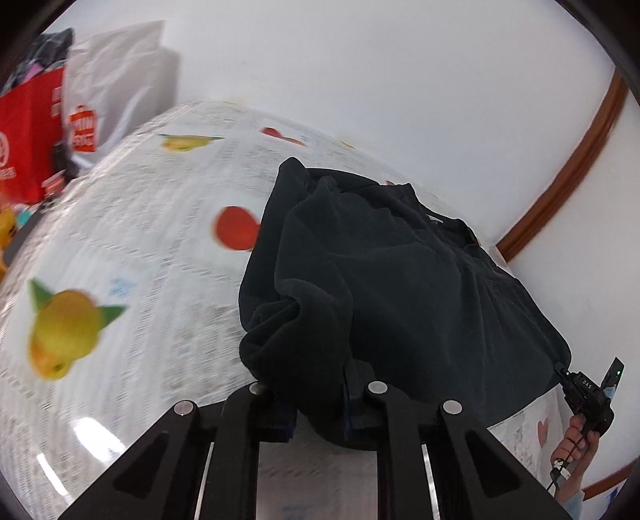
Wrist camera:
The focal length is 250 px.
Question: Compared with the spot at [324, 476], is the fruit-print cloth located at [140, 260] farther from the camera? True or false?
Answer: true

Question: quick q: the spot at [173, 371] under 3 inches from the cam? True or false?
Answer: false

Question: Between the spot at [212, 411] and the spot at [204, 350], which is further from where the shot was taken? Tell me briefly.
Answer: The spot at [204, 350] lies farther out.

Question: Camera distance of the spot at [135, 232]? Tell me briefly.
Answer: About 5.7 inches.

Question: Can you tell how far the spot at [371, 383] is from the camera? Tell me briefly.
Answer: The camera is 3.2 inches from the spot at [371, 383].

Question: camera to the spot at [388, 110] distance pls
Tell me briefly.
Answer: 15.6 inches from the camera.

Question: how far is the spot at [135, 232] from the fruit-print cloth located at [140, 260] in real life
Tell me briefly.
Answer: Around 1.1 inches.

